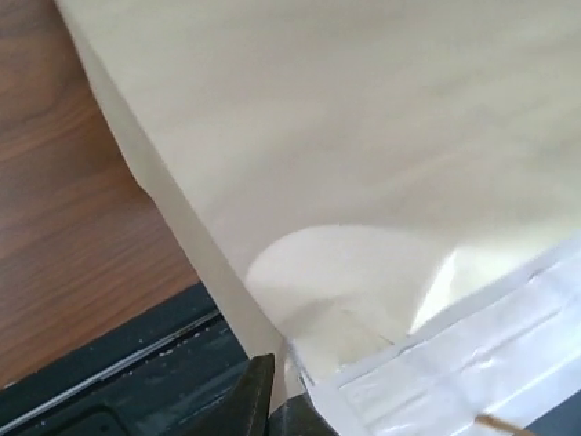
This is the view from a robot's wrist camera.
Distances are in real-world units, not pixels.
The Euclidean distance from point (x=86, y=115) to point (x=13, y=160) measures five centimetres.
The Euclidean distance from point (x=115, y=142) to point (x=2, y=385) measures eighteen centimetres.
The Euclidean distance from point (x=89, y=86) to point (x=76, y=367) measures nineteen centimetres.
